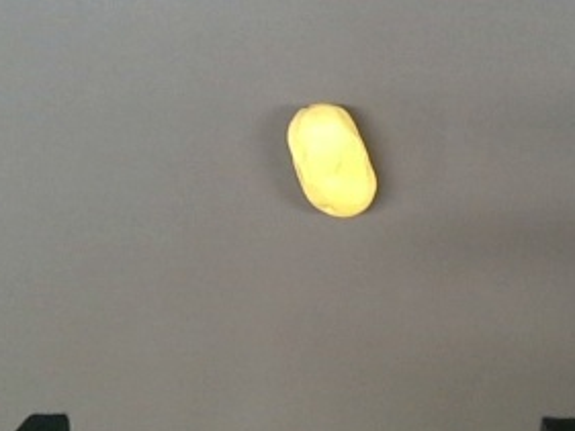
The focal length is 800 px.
- Estimate the extra distance from the camera to point column 240, row 401 compared with point column 350, row 201.
(a) 230 mm
(b) 459 mm
(c) 115 mm
(d) 58 mm
- (c) 115 mm
- Could you check if point column 535, row 260 is closer to the camera than 1000 mm?
(a) No
(b) Yes
- (b) Yes
- Depth check: which is nearer the camera, point column 338, row 170 or point column 334, row 325?
(a) point column 334, row 325
(b) point column 338, row 170
- (b) point column 338, row 170
